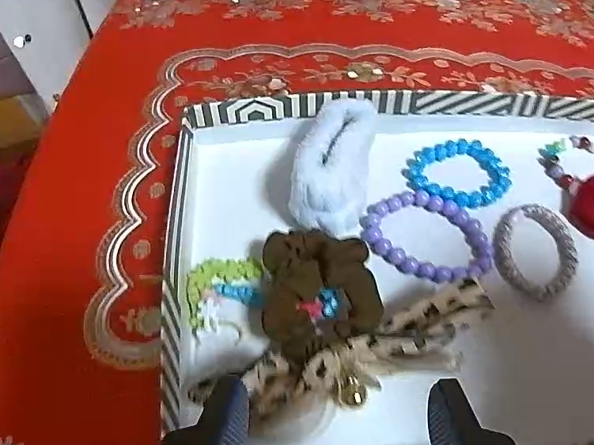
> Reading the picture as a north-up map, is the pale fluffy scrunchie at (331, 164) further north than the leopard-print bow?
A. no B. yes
B.
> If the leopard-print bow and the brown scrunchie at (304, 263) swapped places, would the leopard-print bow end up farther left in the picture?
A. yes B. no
A.
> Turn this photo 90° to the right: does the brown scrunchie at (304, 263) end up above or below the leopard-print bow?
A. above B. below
A.
